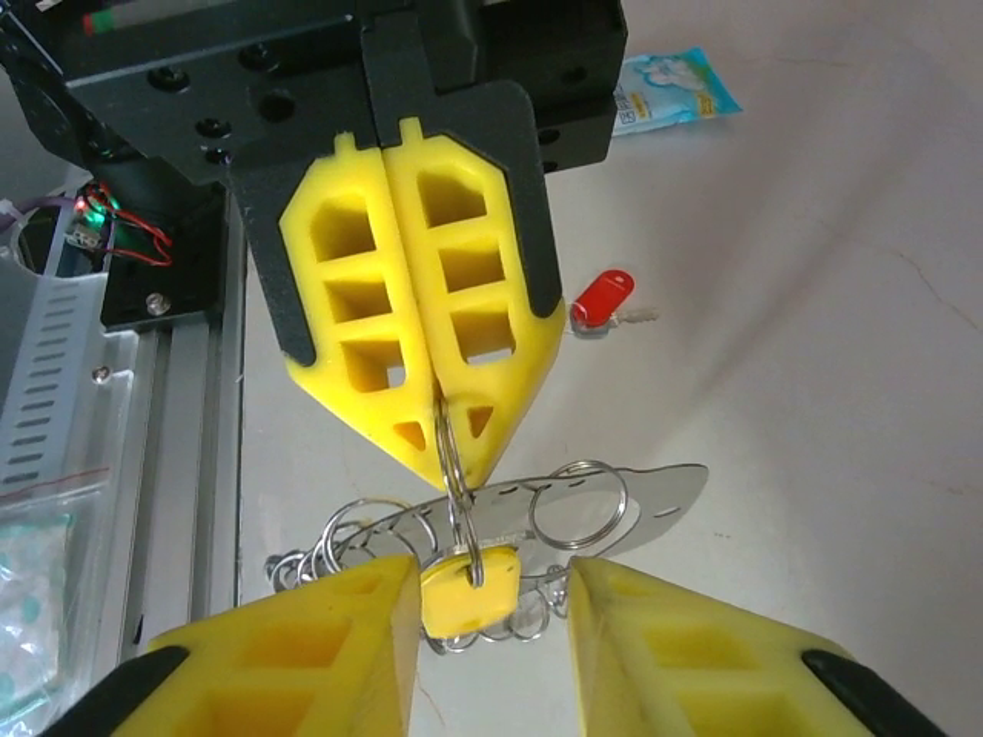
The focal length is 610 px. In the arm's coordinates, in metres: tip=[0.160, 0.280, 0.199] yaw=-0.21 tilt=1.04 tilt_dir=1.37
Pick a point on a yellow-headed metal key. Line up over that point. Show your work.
Yellow-headed metal key: at (463, 596)
Where the gripper would land: (495, 692)
Error right in the image ≈ -0.006 m
Error up in the image ≈ 0.002 m
Image right, in the arm's axes = (cos(yaw), sin(yaw)) = (cos(-0.21), sin(-0.21)) = (0.978, -0.208)
Image up, in the arm's axes = (-sin(yaw), cos(yaw)) = (0.208, 0.978)
Move = error right × image right + error up × image up = -0.006 × (0.978, -0.208) + 0.002 × (0.208, 0.978) = (-0.005, 0.003) m
Goal = tip + move = (0.160, 0.280) + (-0.005, 0.003) = (0.155, 0.283) m
Length of the move = √((-0.005)² + 0.003²) = 0.006 m
Lined up before moving (within 0.02 m)? 0.006 < 0.02, so yes
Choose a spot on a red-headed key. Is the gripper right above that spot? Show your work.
Red-headed key: at (602, 297)
Where the gripper would land: (495, 692)
Error right in the image ≈ 0.062 m
Error up in the image ≈ 0.208 m
Image right, in the arm's axes = (cos(yaw), sin(yaw)) = (cos(-0.21), sin(-0.21)) = (0.978, -0.208)
Image up, in the arm's axes = (-sin(yaw), cos(yaw)) = (0.208, 0.978)
Move = error right × image right + error up × image up = 0.062 × (0.978, -0.208) + 0.208 × (0.208, 0.978) = (0.104, 0.191) m
Goal = tip + move = (0.160, 0.280) + (0.104, 0.191) = (0.264, 0.471) m
Length of the move = √(0.104² + 0.191²) = 0.217 m
Lined up (within 0.02 m)? 0.217 ≥ 0.02, so no
